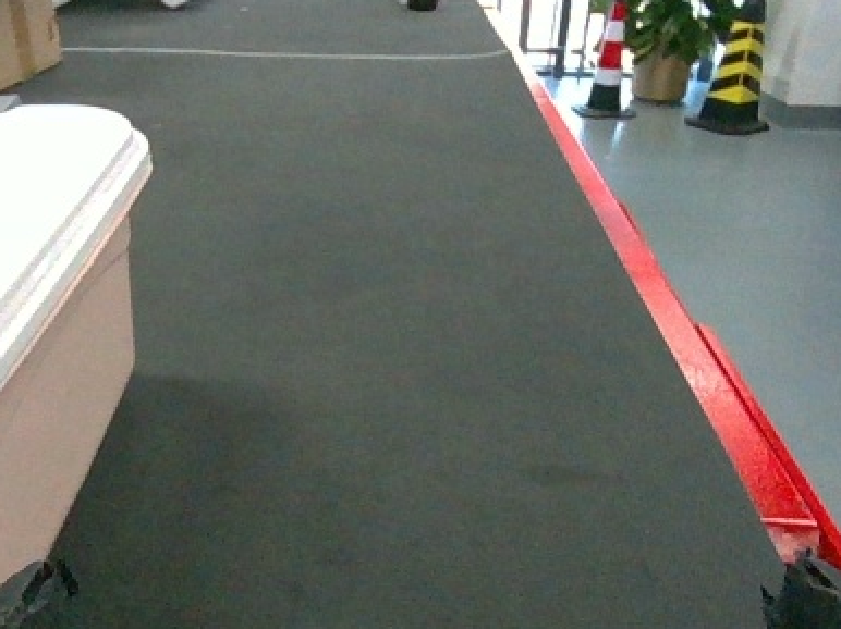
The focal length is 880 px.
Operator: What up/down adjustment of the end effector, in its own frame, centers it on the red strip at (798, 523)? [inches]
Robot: You'd move 8.4 in down.
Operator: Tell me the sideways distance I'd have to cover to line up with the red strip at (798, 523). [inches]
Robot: Should be 8.8 in to the right.
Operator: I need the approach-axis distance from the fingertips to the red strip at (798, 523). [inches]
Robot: Close to 11.0 in.
